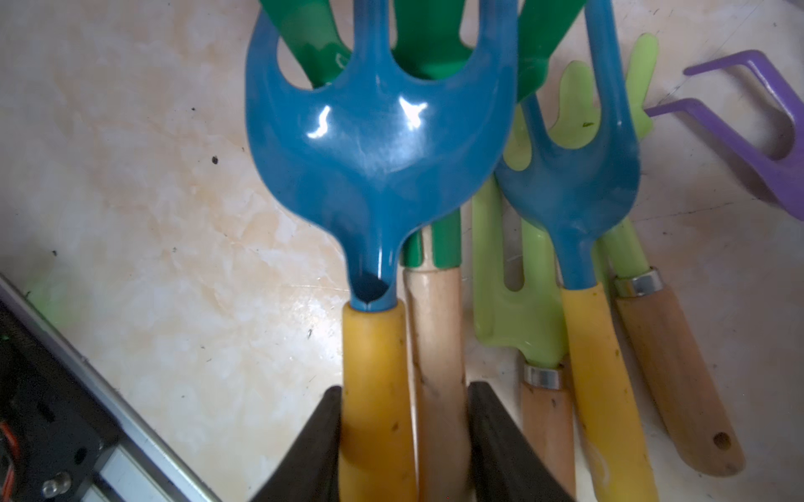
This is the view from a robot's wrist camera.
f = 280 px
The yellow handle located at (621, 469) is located 3.7 inches from the end effector's fingertips.
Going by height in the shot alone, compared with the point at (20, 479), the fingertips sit higher.
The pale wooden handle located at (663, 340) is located 5.0 inches from the end effector's fingertips.
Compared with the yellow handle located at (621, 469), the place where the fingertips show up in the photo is higher.
